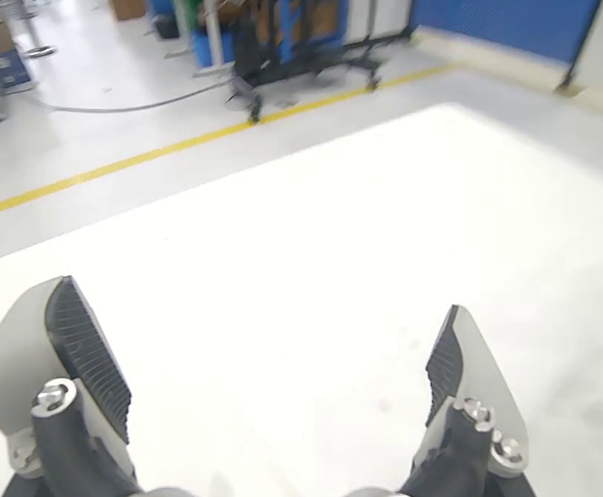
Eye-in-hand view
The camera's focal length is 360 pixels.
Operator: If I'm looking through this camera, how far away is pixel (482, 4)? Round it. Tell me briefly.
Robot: Approximately 2.9 m.
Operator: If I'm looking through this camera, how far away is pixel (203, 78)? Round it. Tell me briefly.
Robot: Approximately 2.8 m.
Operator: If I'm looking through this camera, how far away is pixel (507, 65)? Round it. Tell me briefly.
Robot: Approximately 3.0 m.
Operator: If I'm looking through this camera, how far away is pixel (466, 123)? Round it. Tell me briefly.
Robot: Approximately 0.6 m.
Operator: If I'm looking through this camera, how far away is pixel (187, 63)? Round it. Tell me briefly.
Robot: Approximately 3.1 m.
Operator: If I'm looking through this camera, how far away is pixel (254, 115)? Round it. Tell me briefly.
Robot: Approximately 2.2 m.
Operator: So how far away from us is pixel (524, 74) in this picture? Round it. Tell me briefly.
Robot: It's roughly 2.9 m from the lens.
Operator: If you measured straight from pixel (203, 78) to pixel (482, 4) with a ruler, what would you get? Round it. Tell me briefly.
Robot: Roughly 2.2 m in a straight line.
